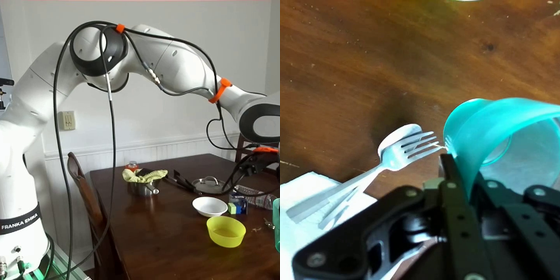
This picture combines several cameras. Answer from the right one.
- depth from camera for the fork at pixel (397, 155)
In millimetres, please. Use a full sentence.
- Relative to the camera, the fork at pixel (397, 155) sits at a depth of 300mm.
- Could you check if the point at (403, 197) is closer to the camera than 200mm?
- yes
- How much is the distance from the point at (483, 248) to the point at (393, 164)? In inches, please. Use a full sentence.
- distance from the point at (483, 248) to the point at (393, 164) is roughly 8.8in
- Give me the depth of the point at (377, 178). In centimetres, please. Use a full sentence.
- The point at (377, 178) lies at roughly 31.1cm from the camera.
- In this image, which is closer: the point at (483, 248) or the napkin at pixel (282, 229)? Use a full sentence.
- Between the point at (483, 248) and the napkin at pixel (282, 229), the one more in the foreground is the point at (483, 248).
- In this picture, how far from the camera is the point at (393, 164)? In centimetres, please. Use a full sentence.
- The range from the camera to the point at (393, 164) is 30.1cm.
